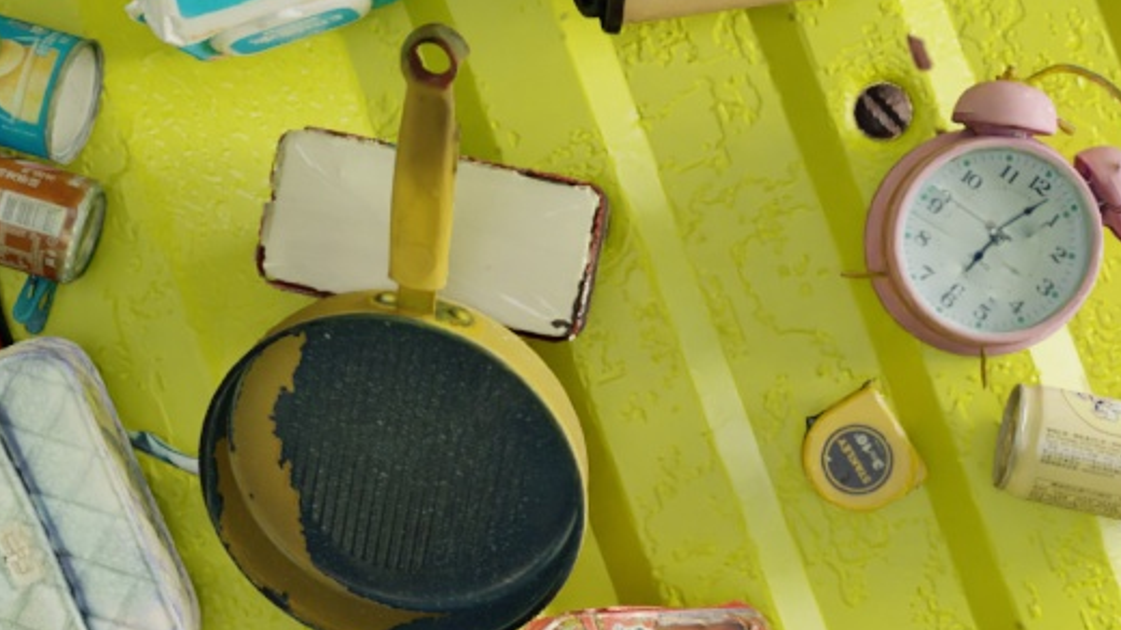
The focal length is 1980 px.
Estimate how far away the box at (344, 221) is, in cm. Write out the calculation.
Opposite edges: (265, 203), (598, 270)
Real span ≈ 17.1 cm
Span in the image = sqrt((598 - 265)^2 + (270 - 203)^2) = 340 px
Depth = focal length * real span / span in the image = 1980 * 17.1 / 340 = 99.6 cm
